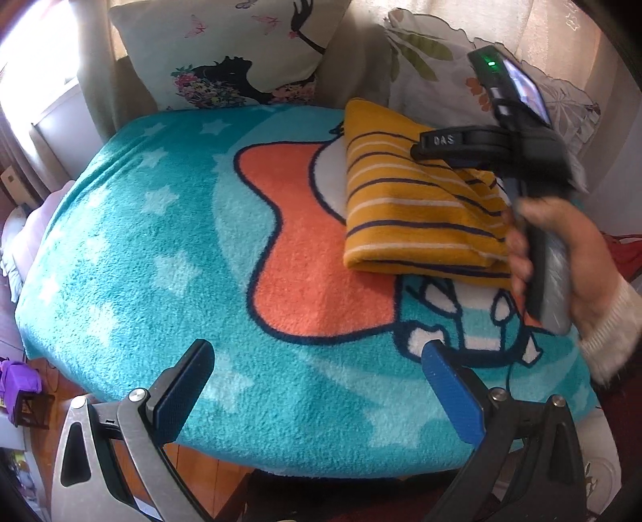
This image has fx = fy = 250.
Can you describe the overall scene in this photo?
A bed or similar soft surface is covered with a plush cartoon blanket, with a folded striped cloth and decorated pillows on it. A person's hand holds a black device with a screen at the right, and dark gripper jaws reach in from the bottom. Light curtains hang behind the pillows, and a wooden floor shows at the lower left.
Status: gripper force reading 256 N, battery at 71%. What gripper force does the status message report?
The reported gripper force is 256 N.
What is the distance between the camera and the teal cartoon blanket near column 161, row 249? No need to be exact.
Approx. 230 millimeters
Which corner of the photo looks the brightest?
The upper left corner is the brightest, with strong light coming in there.
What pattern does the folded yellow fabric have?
It has dark navy and whitish stripes running across it.
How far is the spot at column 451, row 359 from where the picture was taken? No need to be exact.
Approx. 88 millimeters
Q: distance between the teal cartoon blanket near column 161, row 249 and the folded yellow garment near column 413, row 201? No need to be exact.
Approx. 262 millimeters
